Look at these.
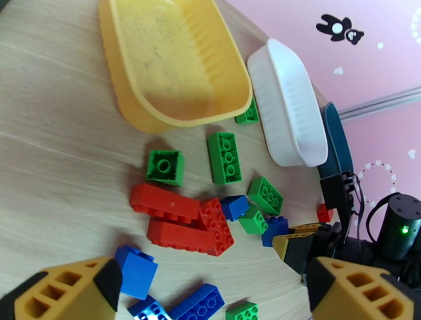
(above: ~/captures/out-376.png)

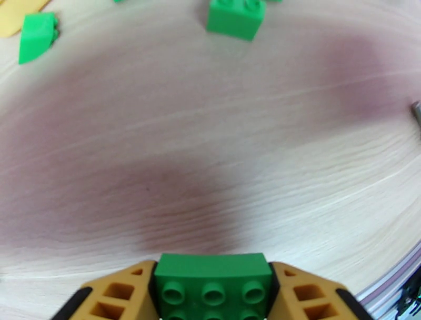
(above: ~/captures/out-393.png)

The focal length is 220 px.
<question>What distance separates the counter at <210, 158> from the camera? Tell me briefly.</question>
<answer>Roughly 13.0 centimeters from the viewpoint.</answer>
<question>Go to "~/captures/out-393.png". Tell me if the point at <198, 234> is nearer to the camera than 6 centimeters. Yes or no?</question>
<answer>No.</answer>
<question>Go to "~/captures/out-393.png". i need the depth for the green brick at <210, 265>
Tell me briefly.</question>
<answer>The depth is 8.7 centimeters.</answer>
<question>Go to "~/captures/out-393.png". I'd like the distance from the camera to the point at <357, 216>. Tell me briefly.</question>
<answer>14.1 centimeters or so.</answer>
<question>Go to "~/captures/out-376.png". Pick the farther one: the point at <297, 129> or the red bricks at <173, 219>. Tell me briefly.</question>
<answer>That would be the point at <297, 129>.</answer>
